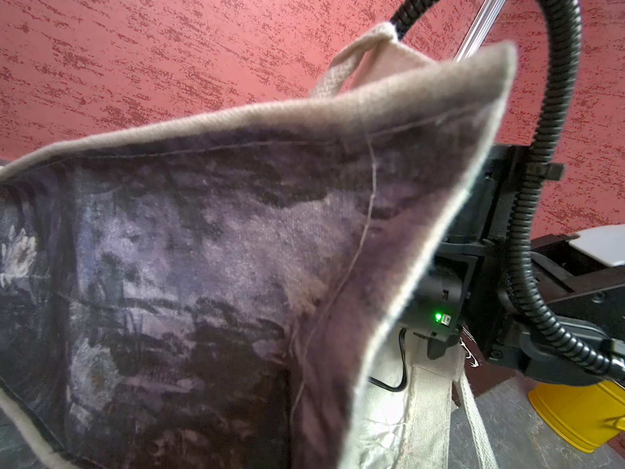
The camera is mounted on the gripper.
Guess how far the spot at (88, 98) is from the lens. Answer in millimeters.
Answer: Somewhere near 415 mm.
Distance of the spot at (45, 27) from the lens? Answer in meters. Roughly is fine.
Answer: 0.35 m from the camera.
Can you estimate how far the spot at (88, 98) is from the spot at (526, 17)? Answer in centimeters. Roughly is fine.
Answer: Roughly 101 cm in a straight line.
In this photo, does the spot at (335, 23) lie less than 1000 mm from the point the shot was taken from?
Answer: Yep
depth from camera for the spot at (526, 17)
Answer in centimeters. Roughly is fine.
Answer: That's 71 cm.
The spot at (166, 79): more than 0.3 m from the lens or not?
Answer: Yep
